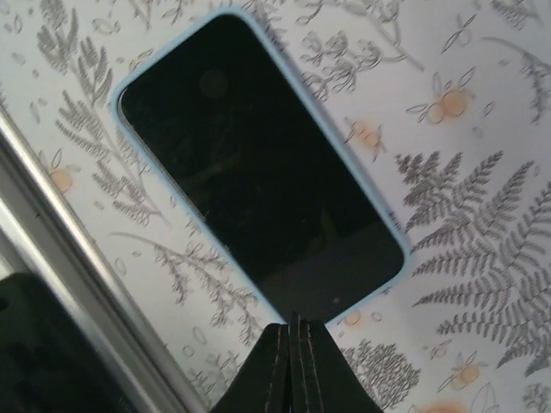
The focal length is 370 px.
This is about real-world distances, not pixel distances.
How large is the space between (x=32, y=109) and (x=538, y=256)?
268 mm

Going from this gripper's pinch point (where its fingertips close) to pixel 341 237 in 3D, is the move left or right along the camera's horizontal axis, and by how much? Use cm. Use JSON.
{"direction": "right", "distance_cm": 2.8}

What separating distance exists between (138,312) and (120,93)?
0.112m

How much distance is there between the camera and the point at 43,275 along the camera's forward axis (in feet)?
0.625

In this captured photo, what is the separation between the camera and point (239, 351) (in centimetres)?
20.4

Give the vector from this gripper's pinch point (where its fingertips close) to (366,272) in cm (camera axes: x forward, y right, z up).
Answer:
(9.6, 4.2, 0.0)

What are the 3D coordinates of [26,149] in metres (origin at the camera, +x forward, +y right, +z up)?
(0.180, -0.119, 0.027)

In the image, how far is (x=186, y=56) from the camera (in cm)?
16.0

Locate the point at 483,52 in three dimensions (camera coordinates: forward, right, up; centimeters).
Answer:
(17.2, 9.9, 7.4)

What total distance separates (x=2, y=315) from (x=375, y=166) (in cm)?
20.0

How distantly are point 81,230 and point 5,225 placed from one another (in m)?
0.035

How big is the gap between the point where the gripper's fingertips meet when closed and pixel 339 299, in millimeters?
106

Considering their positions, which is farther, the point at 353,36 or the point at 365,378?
the point at 365,378

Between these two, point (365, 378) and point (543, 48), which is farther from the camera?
point (365, 378)

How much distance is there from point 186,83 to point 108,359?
150 millimetres

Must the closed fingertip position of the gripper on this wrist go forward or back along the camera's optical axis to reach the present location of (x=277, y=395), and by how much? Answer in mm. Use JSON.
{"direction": "back", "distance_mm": 32}

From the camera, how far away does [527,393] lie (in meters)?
0.213

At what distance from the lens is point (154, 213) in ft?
0.613

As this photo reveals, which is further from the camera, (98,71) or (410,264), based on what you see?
(410,264)

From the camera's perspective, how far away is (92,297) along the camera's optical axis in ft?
0.647

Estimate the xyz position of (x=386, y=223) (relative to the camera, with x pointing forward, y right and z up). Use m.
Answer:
(0.187, 0.057, -0.009)

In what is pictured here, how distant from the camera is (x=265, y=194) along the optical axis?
7.17 inches

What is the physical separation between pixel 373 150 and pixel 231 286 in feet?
0.332

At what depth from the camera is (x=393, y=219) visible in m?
0.189

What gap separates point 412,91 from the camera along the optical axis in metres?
0.175
